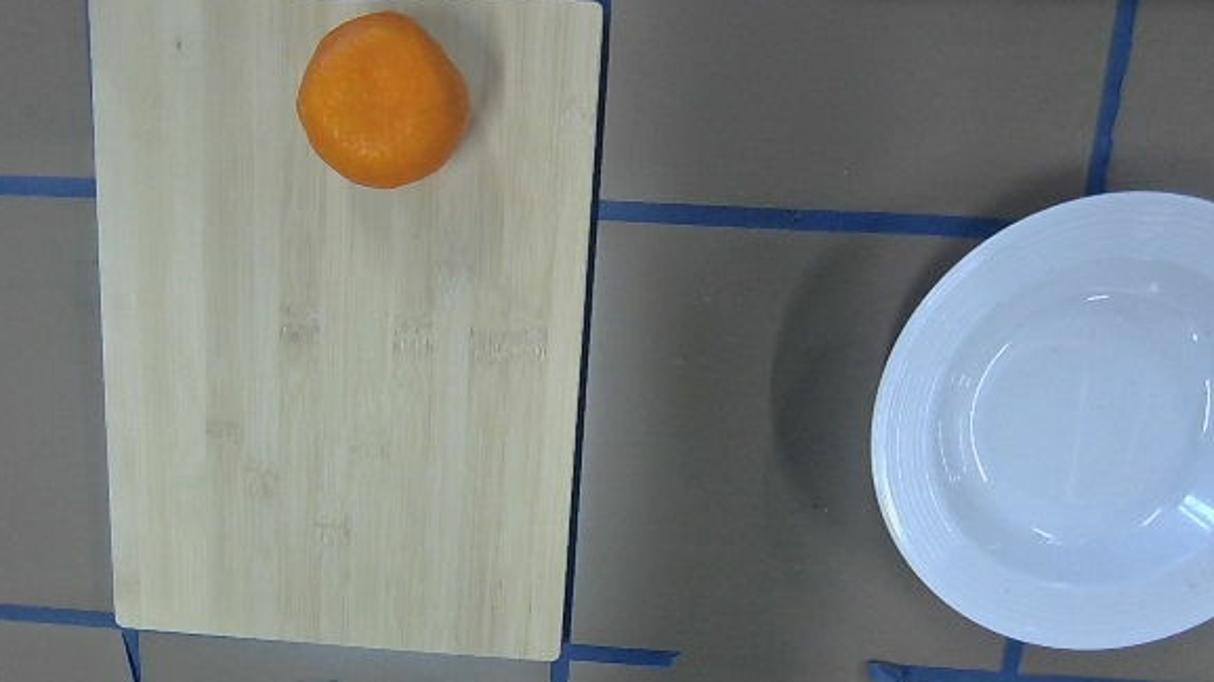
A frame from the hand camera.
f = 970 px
Q1. Is the orange's width under 0.098 m? Return a boolean.
A1. true

Q2. Out of the round plate and the orange, which is closer in?
A2. the orange

Q3. What's the straight distance from the round plate located at (1042, 439) over to the orange located at (381, 103)?
A3. 0.357 m

